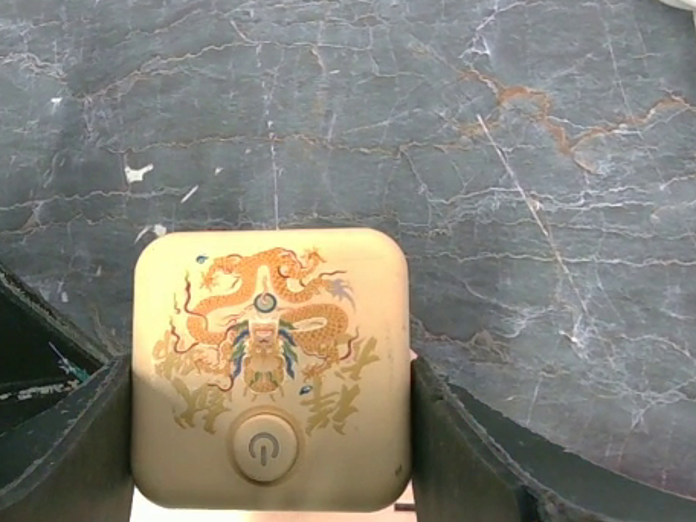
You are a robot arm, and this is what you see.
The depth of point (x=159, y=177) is 23 centimetres.
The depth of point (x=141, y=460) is 12 centimetres.
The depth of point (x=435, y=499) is 12 centimetres.
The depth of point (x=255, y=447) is 12 centimetres.
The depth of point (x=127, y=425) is 13 centimetres.
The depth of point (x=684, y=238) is 21 centimetres.
